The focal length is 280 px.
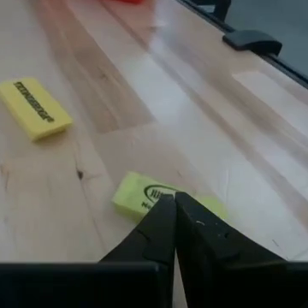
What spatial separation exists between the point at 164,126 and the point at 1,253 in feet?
0.360

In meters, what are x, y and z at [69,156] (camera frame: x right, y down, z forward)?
(-0.044, 0.001, 0.144)

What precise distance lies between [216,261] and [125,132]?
0.374ft

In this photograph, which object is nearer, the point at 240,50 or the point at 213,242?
the point at 213,242

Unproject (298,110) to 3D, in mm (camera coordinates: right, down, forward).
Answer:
(110, -33, 210)

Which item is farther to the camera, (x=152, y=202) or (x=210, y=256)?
(x=152, y=202)

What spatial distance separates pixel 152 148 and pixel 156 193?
0.124 ft

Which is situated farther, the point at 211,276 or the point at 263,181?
the point at 263,181

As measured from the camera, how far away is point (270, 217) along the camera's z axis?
135mm

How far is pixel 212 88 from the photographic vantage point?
8.41 inches

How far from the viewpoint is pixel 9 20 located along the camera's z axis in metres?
0.249

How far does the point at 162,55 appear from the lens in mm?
243

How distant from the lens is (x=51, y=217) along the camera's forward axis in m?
0.118

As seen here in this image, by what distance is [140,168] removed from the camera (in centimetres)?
14.5

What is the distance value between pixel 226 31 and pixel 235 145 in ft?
0.617

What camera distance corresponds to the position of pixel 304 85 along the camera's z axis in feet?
0.778

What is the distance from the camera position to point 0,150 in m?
0.140
